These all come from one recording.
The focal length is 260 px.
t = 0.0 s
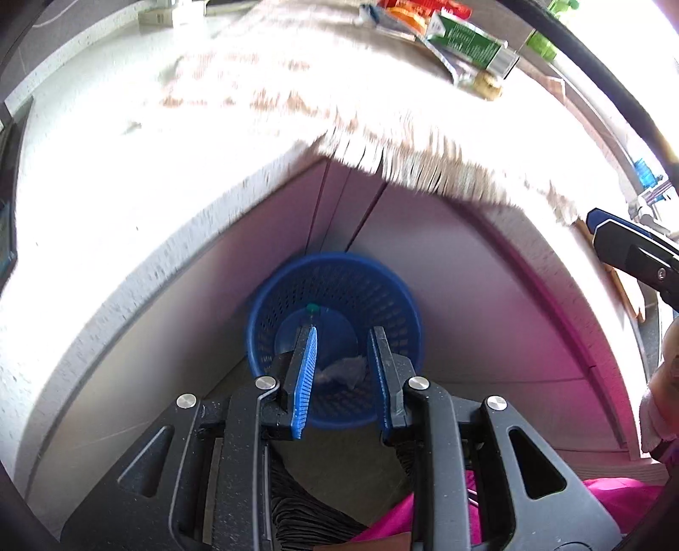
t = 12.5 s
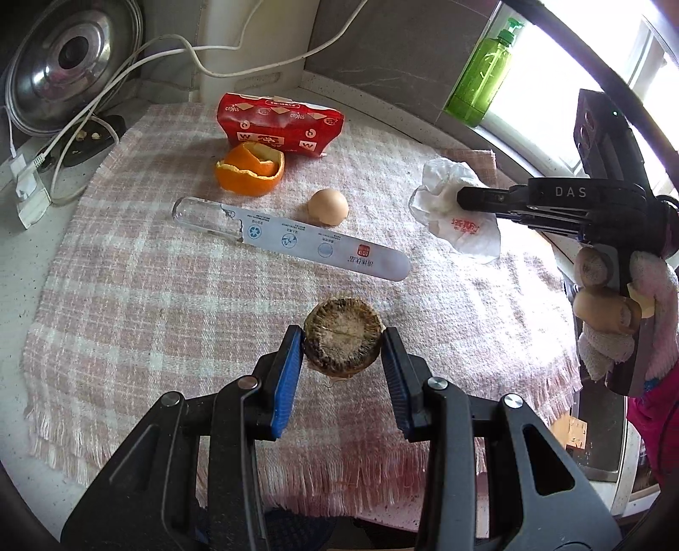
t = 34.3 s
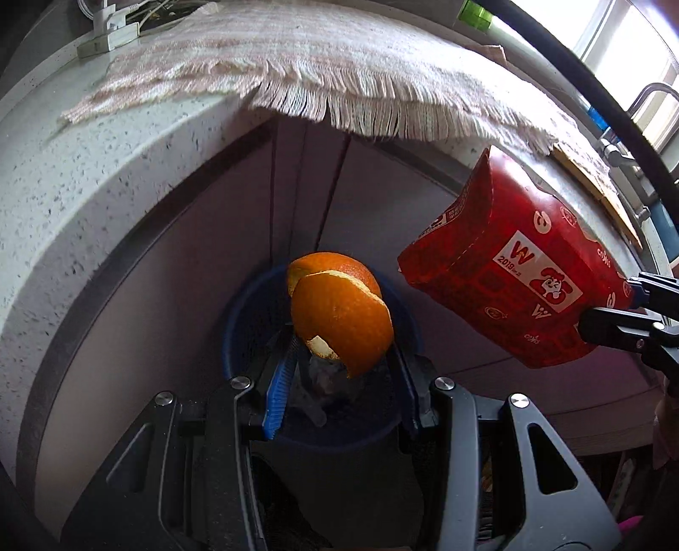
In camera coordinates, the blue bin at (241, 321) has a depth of 0.311 meters.
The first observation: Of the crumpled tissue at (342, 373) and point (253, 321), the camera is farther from the crumpled tissue at (342, 373).
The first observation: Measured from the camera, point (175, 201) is 0.104 meters away.
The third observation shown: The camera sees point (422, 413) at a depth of 0.066 meters.
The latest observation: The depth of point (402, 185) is 0.237 meters.
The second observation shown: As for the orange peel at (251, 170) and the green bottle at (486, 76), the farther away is the green bottle.
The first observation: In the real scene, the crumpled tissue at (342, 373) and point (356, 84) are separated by 0.501 meters, point to point.
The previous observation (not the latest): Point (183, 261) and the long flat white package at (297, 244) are 0.099 meters apart.
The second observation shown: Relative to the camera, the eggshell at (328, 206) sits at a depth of 0.244 meters.
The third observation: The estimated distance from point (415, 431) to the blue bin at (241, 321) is 0.290 meters.
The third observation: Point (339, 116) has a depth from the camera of 0.130 meters.
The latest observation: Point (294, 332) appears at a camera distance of 0.111 meters.
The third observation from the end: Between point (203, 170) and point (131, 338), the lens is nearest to point (203, 170).
